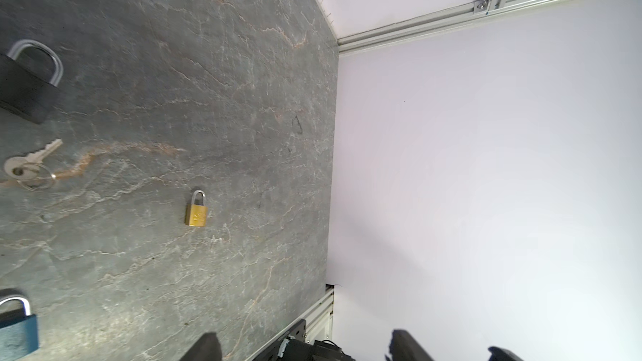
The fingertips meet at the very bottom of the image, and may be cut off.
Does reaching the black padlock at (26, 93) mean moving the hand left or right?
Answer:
Left.
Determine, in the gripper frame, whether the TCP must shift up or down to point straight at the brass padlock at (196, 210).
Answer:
Down.
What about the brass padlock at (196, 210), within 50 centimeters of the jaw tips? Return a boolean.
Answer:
True
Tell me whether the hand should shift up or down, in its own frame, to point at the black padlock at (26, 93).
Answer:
Up.
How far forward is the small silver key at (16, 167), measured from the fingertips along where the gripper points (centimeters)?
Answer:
Roughly 10.4 centimeters.
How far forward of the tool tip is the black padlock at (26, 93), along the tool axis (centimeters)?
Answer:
Roughly 12.1 centimeters.
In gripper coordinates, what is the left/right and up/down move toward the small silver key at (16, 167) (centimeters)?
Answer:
Left by 19.7 centimeters / up by 3.6 centimeters.
